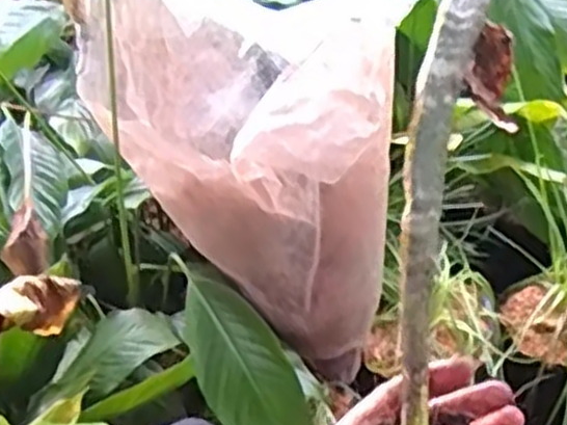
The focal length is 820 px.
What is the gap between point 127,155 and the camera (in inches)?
26.46

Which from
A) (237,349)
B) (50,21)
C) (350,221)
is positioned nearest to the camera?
(237,349)

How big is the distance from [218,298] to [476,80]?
10.05 inches

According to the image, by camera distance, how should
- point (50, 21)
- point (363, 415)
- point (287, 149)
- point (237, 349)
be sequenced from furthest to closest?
point (50, 21) → point (237, 349) → point (287, 149) → point (363, 415)

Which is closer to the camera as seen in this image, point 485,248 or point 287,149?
point 287,149

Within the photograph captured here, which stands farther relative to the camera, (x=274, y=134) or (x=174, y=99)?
(x=174, y=99)

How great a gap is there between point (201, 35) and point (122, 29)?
0.086 m

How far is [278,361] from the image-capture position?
639mm

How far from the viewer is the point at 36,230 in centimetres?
59.5

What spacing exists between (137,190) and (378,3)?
0.296 meters

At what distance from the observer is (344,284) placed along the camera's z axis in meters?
0.732

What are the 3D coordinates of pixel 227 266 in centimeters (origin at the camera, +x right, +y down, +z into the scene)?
(-4.9, 4.8, 72.1)

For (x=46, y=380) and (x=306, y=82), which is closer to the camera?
(x=306, y=82)

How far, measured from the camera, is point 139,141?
0.668m

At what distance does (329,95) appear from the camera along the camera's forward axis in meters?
0.572

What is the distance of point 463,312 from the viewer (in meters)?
0.843

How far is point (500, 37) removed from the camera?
521 mm

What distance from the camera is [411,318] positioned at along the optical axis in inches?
14.39

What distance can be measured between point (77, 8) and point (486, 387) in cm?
40.0

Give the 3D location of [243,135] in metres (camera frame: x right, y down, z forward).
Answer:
(-0.029, -0.056, 0.595)

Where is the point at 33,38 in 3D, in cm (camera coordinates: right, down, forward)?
(-28.2, -19.6, 92.2)

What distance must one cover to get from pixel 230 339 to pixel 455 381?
290mm

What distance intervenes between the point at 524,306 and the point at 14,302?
0.560 metres
